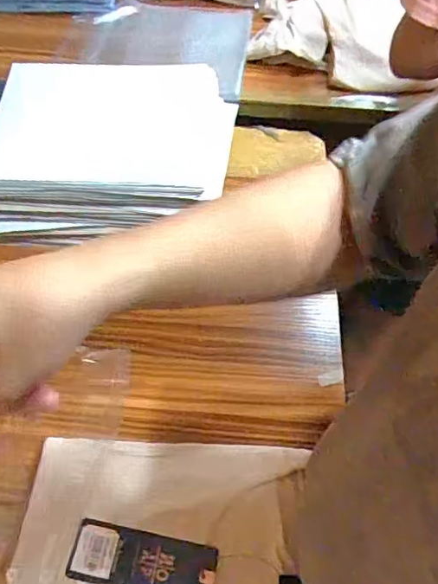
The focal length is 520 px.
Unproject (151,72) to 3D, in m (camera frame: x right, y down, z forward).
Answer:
(-0.084, -0.278, 0.637)

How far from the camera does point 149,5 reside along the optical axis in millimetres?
902

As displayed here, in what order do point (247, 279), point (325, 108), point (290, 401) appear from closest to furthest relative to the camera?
1. point (247, 279)
2. point (290, 401)
3. point (325, 108)

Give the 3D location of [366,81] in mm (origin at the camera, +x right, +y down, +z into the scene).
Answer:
(233, -332, 812)

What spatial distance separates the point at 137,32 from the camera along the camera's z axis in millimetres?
874

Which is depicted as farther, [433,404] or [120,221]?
[120,221]

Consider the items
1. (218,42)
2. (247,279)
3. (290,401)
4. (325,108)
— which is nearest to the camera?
(247,279)

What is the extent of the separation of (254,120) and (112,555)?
62.7cm

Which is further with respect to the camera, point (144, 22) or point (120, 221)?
point (144, 22)

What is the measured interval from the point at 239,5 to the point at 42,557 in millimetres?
904

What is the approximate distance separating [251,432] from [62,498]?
0.620 feet

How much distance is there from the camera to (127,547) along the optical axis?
0.455m

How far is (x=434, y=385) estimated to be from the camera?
0.271 m

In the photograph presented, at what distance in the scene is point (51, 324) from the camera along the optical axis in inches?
10.79

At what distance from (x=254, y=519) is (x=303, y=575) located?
5.8 cm

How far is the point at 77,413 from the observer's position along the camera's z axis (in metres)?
0.537

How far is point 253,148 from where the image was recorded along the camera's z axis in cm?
73.8

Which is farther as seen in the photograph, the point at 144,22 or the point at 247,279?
the point at 144,22

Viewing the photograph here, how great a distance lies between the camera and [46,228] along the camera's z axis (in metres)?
0.595

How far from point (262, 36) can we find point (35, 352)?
72.3 centimetres

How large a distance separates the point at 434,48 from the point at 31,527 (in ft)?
2.081

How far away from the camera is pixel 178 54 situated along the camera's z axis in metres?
0.928

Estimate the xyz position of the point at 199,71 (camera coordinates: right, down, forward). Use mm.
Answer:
(-25, -283, 649)
